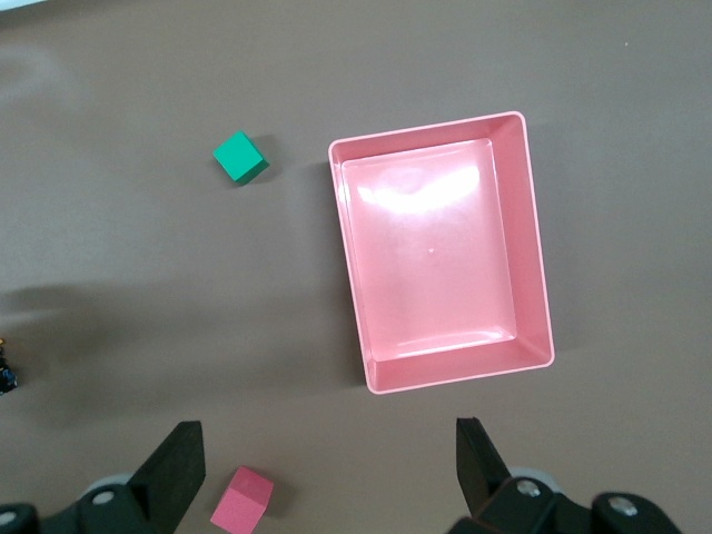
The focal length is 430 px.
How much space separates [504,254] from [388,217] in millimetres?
177

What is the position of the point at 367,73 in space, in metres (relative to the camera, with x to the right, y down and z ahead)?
(0.012, -0.273, 0.601)

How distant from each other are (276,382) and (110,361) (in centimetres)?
25.1

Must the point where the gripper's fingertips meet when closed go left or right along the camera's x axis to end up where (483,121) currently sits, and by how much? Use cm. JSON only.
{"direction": "right", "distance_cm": 16.3}

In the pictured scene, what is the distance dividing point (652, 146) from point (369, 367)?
1.674 feet

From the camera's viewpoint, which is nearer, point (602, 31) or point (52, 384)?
point (602, 31)

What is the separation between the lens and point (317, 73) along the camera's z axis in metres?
0.601

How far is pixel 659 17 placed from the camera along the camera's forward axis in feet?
1.945

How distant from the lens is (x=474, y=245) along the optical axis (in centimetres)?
62.4

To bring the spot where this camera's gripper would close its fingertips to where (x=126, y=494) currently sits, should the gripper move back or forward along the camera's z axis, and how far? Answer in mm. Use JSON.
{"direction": "back", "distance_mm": 57}

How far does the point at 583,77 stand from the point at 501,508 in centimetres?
66.4

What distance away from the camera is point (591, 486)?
66.0 centimetres

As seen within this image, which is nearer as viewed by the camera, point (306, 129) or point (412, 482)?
point (306, 129)

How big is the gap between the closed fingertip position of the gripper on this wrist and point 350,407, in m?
0.508

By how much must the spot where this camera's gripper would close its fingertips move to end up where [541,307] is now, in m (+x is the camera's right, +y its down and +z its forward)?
(0.248, -0.009, 0.394)

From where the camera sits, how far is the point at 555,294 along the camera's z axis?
0.631m

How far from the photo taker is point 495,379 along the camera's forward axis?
644mm

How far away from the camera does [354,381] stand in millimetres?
645

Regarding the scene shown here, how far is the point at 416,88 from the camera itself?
0.603 m

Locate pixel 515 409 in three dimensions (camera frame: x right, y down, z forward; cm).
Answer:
(23.7, 21.4, 64.8)

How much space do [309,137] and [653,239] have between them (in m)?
0.520

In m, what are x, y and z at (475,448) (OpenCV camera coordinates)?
(0.034, 0.053, 0.125)

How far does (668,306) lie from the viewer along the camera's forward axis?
63.2cm

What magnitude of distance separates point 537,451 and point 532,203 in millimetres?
386
